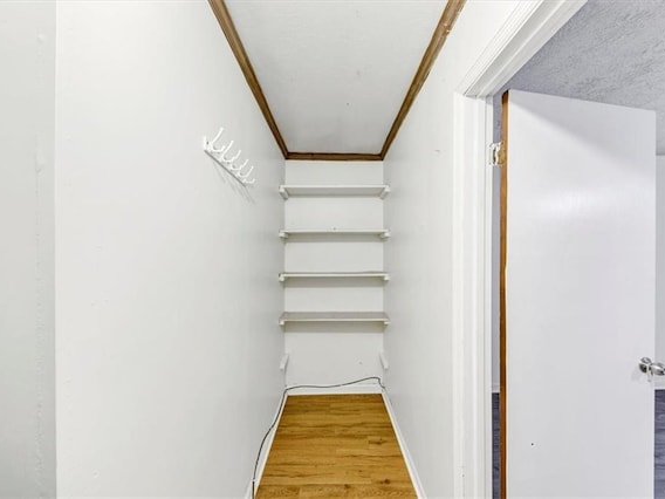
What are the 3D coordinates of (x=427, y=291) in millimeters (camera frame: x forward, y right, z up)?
(1489, 498, -215)

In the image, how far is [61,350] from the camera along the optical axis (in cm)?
51

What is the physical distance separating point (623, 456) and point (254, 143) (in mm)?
2231

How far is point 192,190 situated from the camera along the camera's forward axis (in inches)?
39.0

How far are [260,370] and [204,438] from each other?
2.64ft

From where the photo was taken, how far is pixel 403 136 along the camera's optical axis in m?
2.03

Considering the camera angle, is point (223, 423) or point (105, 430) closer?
point (105, 430)

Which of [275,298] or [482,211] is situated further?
[275,298]

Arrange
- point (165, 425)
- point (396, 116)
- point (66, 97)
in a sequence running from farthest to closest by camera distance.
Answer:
point (396, 116) → point (165, 425) → point (66, 97)

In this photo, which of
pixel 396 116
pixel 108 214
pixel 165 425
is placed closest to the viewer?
pixel 108 214

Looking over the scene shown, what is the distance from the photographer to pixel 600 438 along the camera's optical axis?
3.56ft

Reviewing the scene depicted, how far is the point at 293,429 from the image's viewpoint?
224cm

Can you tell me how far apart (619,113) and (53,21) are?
5.69 feet

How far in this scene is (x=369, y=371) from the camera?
2784mm

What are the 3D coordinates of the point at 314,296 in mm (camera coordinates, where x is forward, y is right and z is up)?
(2834, -166, -459)

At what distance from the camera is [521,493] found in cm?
104

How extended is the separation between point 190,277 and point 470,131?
3.68 ft

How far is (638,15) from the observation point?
1.09m

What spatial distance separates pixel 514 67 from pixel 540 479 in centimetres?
145

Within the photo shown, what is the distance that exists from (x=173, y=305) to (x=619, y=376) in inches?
64.9

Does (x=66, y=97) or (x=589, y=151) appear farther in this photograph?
(x=589, y=151)

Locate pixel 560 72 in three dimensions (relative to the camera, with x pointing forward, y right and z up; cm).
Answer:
(147, 119, 93)

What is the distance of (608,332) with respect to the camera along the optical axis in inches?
42.9
